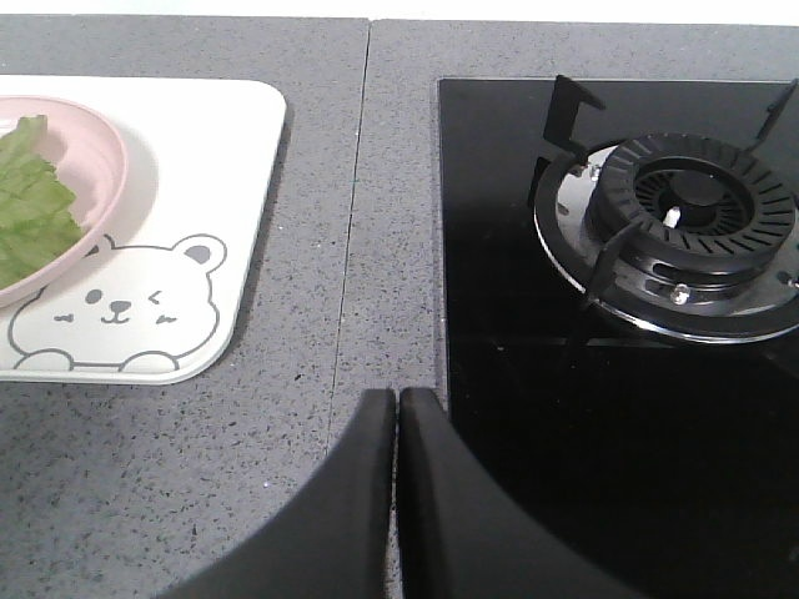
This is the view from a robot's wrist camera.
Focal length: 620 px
Q: How far do I shift left or right to line up with the lettuce at (x=33, y=200)?
(A) right by 9 in (B) left by 9 in
A: B
Q: How far past the fingertips, in the pointing direction, is the tray at (x=239, y=200)?
(A) 6 in (B) 12 in
A: B
Q: how much do we shift the wrist sideways to center the fingers on the gas burner at (x=681, y=214)
(A) left by 7 in (B) right by 7 in
A: B
Q: Looking at the gripper, is the tray at (x=239, y=200) off to its left or its right?
(A) right (B) left
A: B
